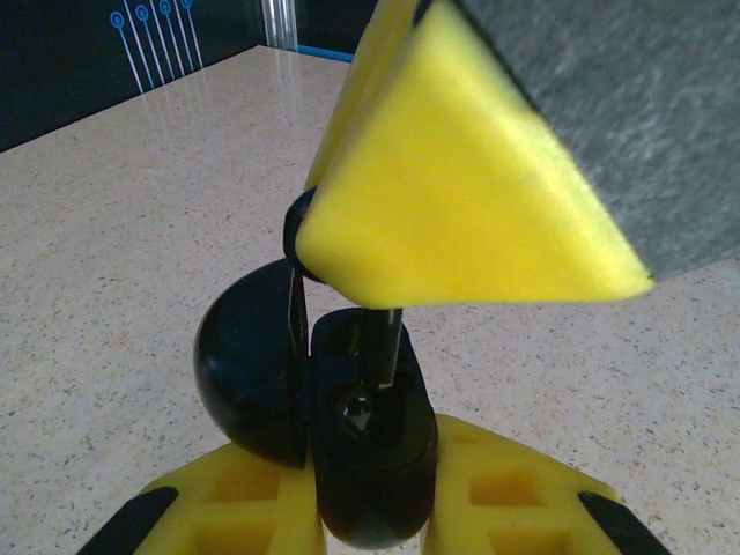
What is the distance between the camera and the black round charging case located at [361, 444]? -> about 6.6 cm
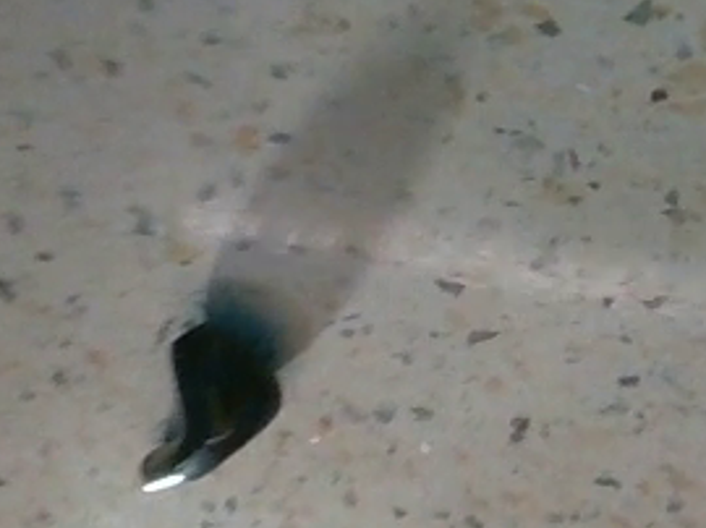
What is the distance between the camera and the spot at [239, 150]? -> about 12.2 cm
